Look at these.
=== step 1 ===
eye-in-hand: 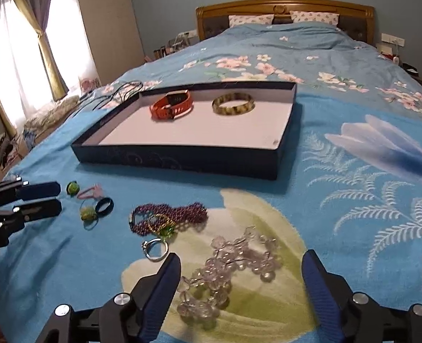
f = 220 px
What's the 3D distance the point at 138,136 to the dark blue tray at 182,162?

13.2 centimetres.

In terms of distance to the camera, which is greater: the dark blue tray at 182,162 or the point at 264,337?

The dark blue tray at 182,162.

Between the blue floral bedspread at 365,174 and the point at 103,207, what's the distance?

25.8 centimetres.

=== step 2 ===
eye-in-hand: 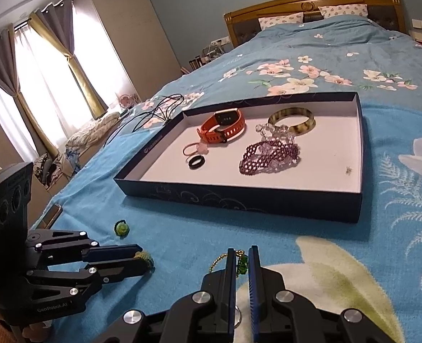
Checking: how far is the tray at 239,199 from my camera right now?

18.2 centimetres.

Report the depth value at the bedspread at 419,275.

7.9 centimetres.

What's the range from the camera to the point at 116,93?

257.5 centimetres.

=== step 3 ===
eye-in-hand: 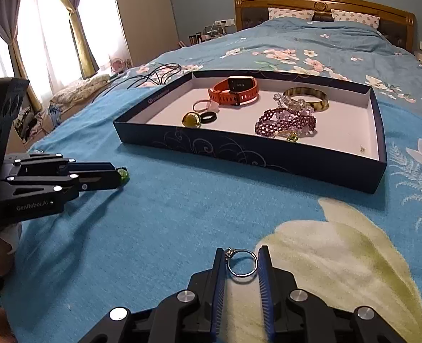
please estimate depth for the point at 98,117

39.6 centimetres.

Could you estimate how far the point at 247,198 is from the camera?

16.3 centimetres.

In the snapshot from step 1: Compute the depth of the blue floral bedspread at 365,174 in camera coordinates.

16.6 centimetres.

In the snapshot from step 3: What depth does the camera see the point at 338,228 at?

12.5 centimetres.

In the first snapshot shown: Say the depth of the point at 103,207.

20.8 centimetres.

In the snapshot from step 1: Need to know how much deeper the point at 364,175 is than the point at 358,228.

3.8 centimetres.

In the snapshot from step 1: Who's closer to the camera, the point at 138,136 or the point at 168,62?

The point at 138,136.

